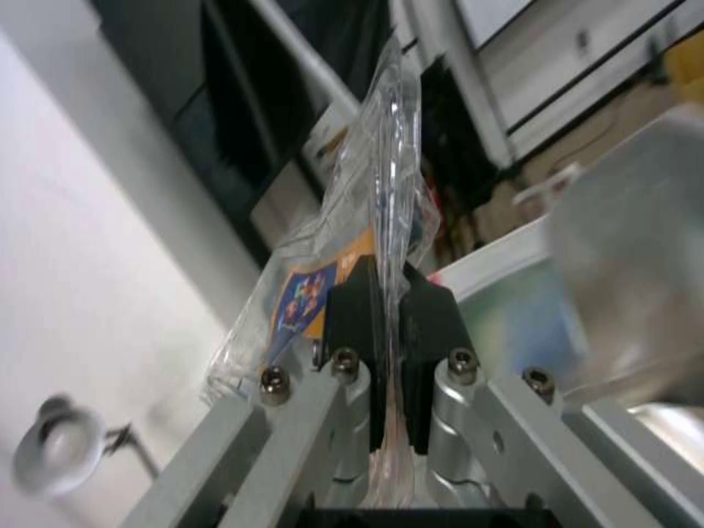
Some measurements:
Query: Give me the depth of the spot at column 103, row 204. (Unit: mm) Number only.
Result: 722
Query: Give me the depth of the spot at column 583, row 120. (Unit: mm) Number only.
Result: 2427
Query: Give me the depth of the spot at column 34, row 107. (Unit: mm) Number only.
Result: 672
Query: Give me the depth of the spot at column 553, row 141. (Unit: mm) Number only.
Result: 2495
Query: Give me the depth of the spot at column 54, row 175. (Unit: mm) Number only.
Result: 709
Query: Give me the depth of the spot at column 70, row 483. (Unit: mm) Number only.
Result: 627
